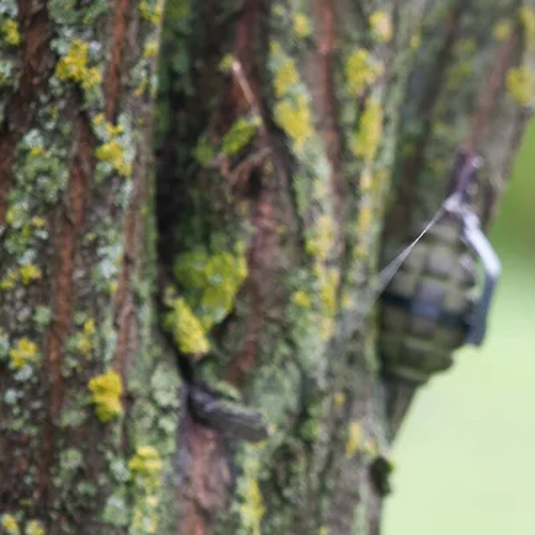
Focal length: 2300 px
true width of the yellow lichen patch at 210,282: 32mm.
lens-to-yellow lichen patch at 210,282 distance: 1116mm.
